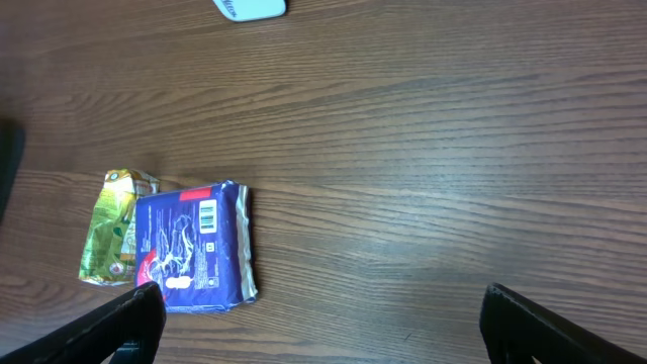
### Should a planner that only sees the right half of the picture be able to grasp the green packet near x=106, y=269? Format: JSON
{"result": "no"}

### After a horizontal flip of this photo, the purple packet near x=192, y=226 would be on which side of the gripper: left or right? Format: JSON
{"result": "right"}

